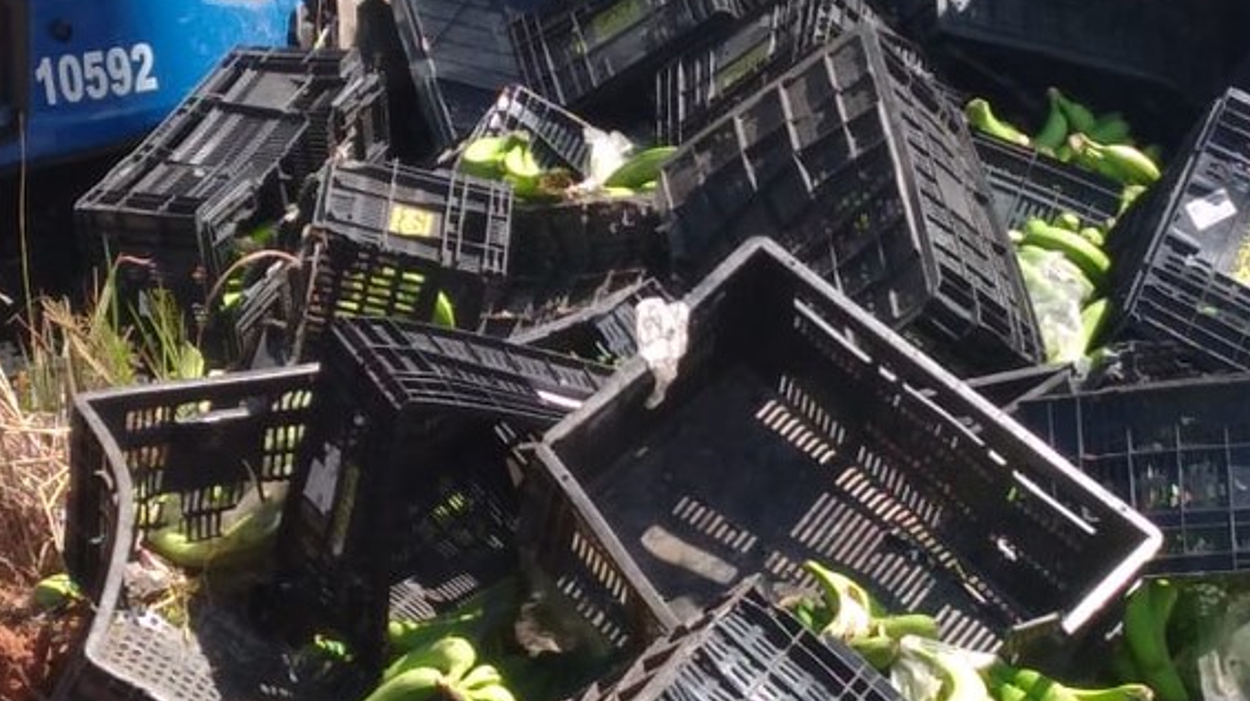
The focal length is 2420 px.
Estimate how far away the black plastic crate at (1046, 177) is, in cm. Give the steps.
Opposite edges: (977, 158), (1119, 203)
Physical span: about 33.5 cm
Span in the image = sqrt((1119 - 977)^2 + (203 - 158)^2) = 149 px
Distance = focal length * physical span / span in the image = 2420 * 33.5 / 149 = 544.1 cm
